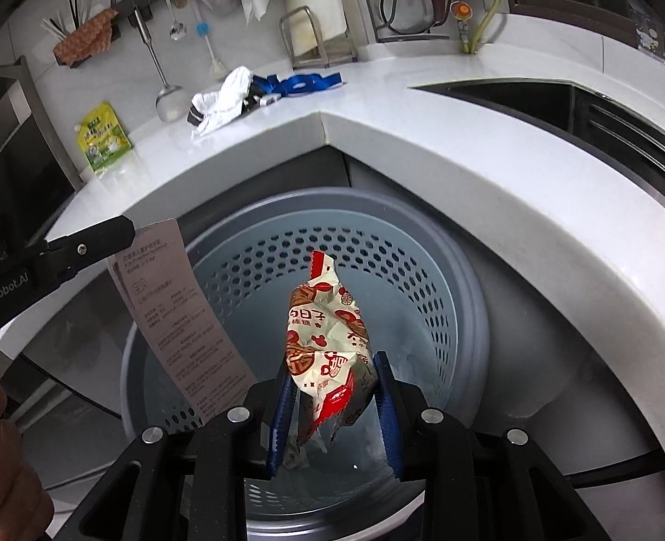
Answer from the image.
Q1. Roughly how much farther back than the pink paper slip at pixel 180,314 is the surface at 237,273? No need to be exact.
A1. 12 cm.

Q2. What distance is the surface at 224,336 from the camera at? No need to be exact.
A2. 19 cm.

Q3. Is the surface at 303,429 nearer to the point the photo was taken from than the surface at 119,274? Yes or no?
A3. Yes.

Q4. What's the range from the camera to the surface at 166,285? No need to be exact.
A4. 15 cm.

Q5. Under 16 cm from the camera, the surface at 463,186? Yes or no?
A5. Yes.

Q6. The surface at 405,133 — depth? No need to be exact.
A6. 15 cm.

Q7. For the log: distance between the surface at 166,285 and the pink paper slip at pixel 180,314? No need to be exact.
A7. 2 cm.

